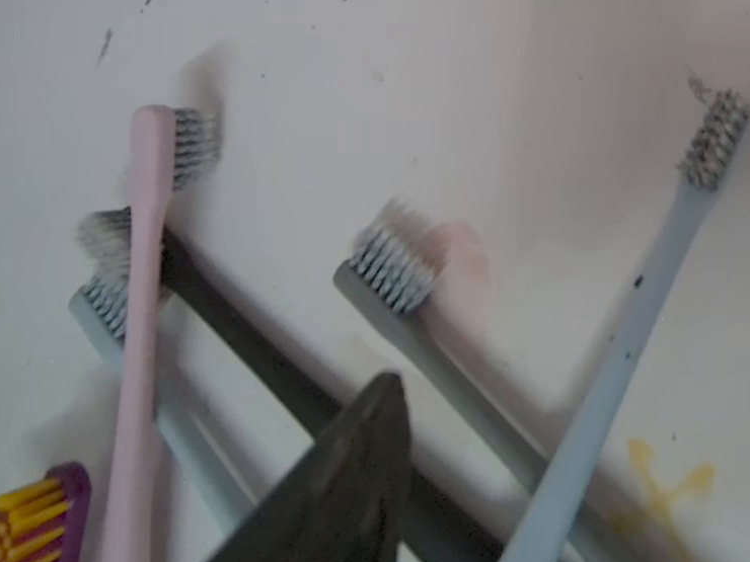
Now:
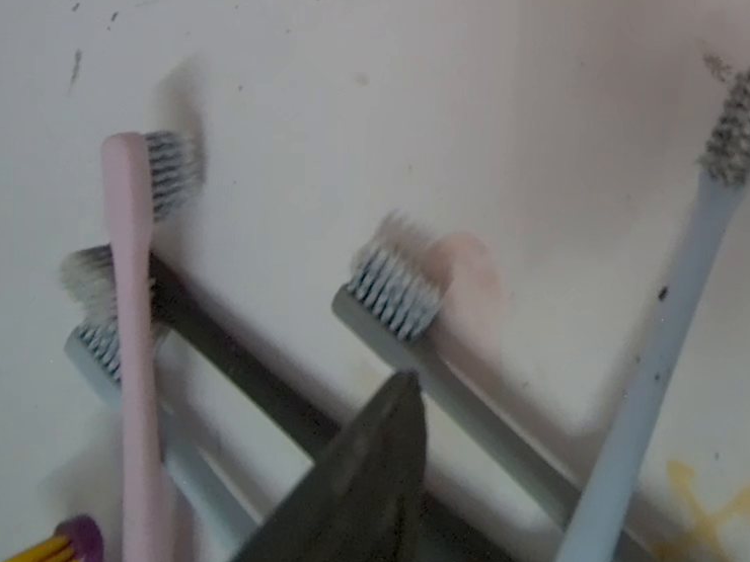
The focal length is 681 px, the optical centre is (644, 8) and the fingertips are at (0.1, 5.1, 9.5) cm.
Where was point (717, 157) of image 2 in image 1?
[694, 162]
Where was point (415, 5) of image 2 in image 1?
[432, 13]
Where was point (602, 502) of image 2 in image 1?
[566, 477]
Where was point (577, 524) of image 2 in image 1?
[541, 496]
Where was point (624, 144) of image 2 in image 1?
[612, 151]
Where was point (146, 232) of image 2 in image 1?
[164, 199]
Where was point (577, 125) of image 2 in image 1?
[571, 129]
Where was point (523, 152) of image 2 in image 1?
[521, 150]
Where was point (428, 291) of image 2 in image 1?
[423, 270]
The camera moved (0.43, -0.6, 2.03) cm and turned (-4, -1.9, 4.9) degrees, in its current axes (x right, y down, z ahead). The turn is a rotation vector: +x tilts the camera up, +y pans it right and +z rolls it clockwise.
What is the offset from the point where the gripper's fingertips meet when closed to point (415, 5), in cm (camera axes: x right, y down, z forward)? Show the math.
Match in image 1: (432, 13)
Lens distortion: small
Corrected for the turn = (432, 13) rotated by (4, 1.9, -4.9) degrees = (455, -17)
Shift in x = 455 - 415 = 40 px
Pixels from centre = 455 - 644 = -189 px
Depth = (focal length · move right - pixels from centre · move ahead) / shift = (681 · 0.43 - (-189) · 2.03) / 40 = (292.83 - (-383.67)) / 40 = 676.5 / 40 = 16.9 cm
Right of the camera = (x - centre x) · depth / focal length = (415 - 644) · 16.9 / 681 = -5.7 cm
Down from the camera = (y - centre y) · depth / focal length = (5 - 8) · 16.9 / 681 = -0.1 cm
From the fingertips = (right, down, depth) - fingertips = (-5.7, -0.1, 16.9) - (0.1, 5.1, 9.5) = (-5.8, -5.2, 7.4) cm
Between the fingers? no
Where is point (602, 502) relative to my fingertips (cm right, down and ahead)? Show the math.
Match in image 1: (566, 477)
Lens distortion: small
Corrected for the turn = (566, 477) rotated by (4, 1.9, -4.9) degrees = (628, 413)
Shift in y = 413 - 502 = -89 px
Pixels from centre = 413 - 8 = 405 px
Depth = (focal length · move down - pixels from centre · move ahead) / shift = (681 · (-0.6) - 405 · 2.03) / (-89) = (-408.6 - 822.15) / (-89) = -1230.75 / (-89) = 13.8 cm
Right of the camera ≈ -0.8 cm
Down from the camera ≈ 9.3 cm
From the fingertips = (right, down, depth) - fingertips = (-0.8, 9.3, 13.8) - (0.1, 5.1, 9.5) = (-0.9, 4.2, 4.3) cm
Between the fingers? no
